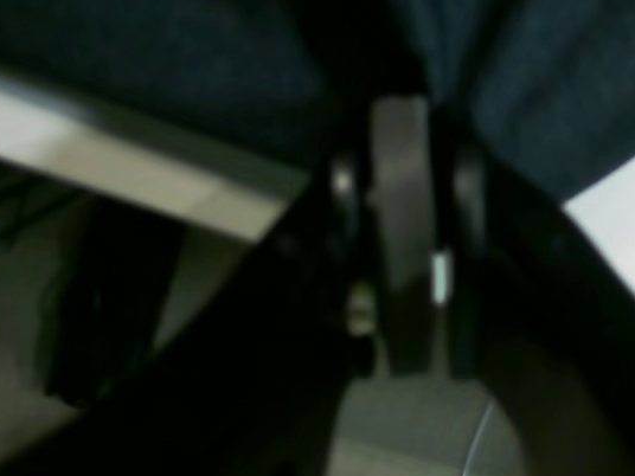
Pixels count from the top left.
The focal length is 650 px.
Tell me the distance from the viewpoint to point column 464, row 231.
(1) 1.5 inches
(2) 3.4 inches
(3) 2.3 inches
2
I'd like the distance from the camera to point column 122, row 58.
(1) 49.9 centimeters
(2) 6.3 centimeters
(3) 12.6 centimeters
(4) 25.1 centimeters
3
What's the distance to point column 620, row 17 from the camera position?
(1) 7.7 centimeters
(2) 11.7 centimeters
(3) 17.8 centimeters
2
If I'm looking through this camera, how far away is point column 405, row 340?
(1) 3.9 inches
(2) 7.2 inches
1
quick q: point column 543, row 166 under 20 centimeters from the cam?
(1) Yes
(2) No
1
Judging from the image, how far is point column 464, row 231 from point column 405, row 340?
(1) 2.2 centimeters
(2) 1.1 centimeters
1
